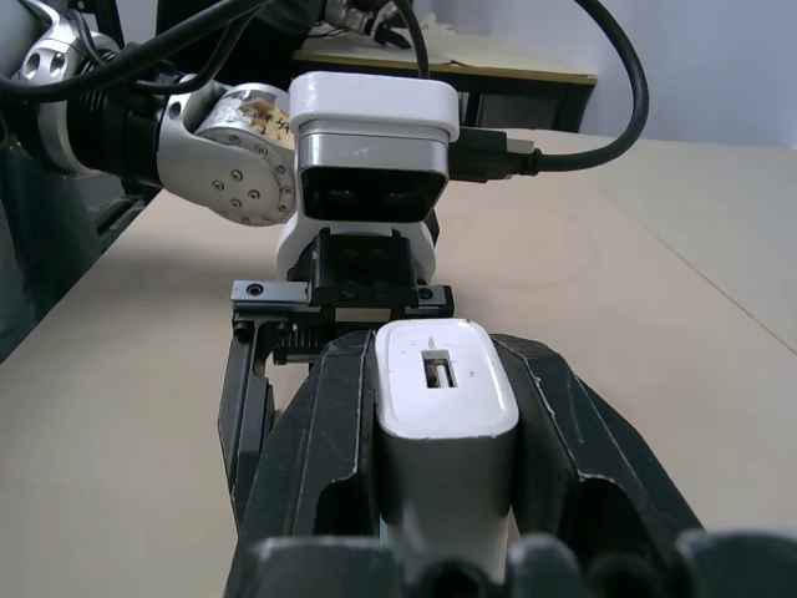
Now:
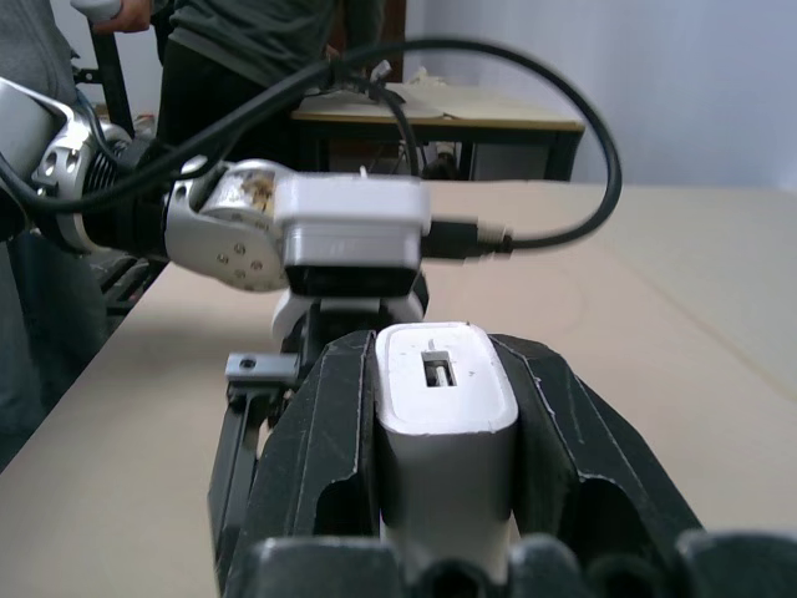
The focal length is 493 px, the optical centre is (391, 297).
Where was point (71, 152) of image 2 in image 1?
[56, 55]
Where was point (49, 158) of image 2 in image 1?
[31, 60]
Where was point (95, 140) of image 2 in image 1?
[83, 45]
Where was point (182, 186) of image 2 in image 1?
[176, 101]
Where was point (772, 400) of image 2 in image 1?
[779, 351]
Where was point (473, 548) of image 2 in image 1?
moved
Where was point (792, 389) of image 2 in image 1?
out of view
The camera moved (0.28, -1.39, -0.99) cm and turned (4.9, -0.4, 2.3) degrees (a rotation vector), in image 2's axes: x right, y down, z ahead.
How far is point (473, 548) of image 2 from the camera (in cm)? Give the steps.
Match in image 1: it moved, so can't triangulate
Estimated depth ≈ 7.9 cm
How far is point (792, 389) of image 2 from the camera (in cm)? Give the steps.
Match in image 1: out of view, so can't triangulate
Estimated depth ≈ 27.4 cm
